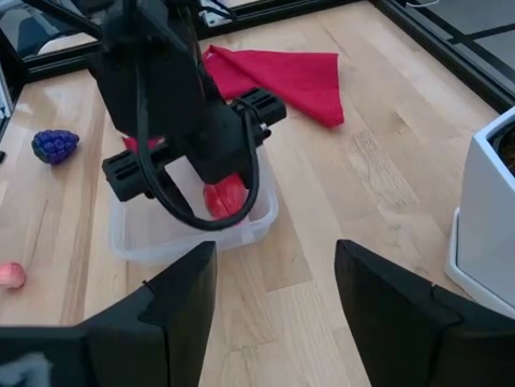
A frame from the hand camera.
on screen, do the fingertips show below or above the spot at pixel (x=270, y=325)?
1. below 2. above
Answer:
2
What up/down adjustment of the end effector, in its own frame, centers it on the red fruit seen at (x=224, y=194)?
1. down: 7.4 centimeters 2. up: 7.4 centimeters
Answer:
1
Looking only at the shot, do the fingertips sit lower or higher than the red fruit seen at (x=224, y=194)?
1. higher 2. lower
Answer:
2
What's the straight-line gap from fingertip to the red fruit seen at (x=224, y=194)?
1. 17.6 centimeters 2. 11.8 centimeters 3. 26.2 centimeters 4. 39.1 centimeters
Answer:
3
